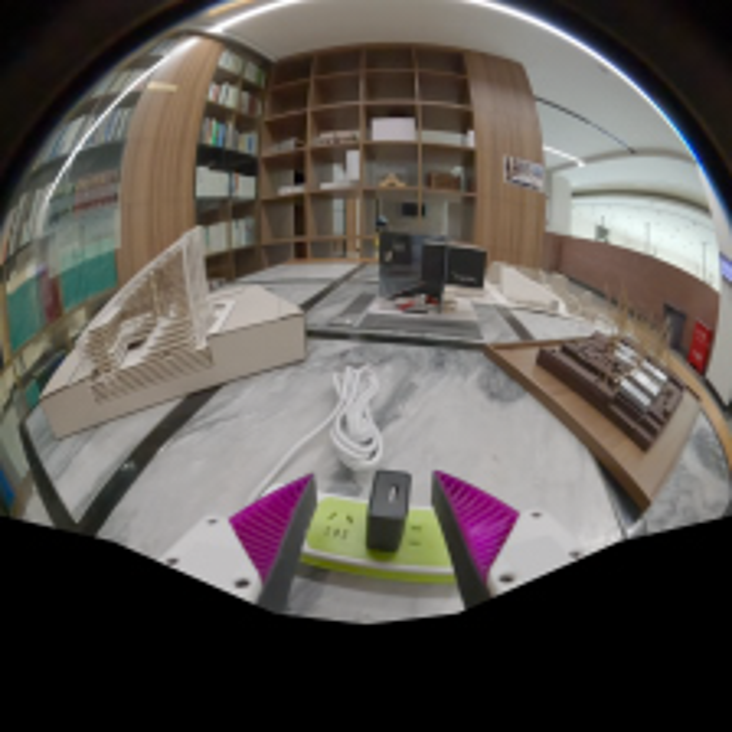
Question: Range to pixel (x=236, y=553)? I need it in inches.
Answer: About 3.0in

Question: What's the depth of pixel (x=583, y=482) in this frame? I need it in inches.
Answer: About 9.2in

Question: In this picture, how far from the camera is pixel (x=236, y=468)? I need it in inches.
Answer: About 10.8in

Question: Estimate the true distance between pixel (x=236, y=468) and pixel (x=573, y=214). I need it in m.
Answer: About 8.345m

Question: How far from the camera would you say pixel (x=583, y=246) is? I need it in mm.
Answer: About 4453mm

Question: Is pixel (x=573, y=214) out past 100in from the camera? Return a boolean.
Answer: True

